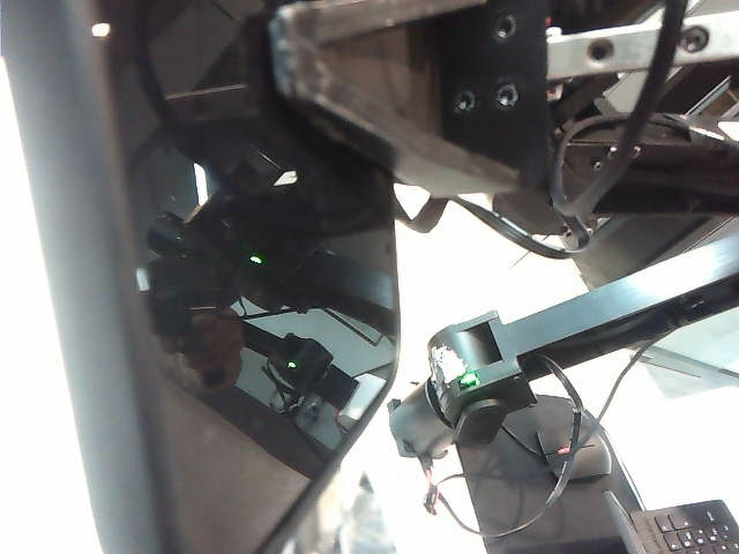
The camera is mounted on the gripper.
What's the range from the camera to the spot at <665, 419>?
A. 398 cm B. 231 cm C. 77 cm D. 134 cm

C

Tell me how far into the scene the spot at <268, 20> sits, measured from the camera.
A. 14 cm B. 8 cm C. 22 cm

B

Please tell me the depth of the spot at <361, 162> as seen from the camera.
A. 3 cm B. 7 cm C. 10 cm D. 5 cm

C

Which is the far one, the spot at <405, 439> or the spot at <363, 107>?
A. the spot at <363, 107> B. the spot at <405, 439>

B

Where along the depth axis is the spot at <515, 99>, counting from the camera?
A. 12 cm B. 5 cm C. 4 cm D. 8 cm

A

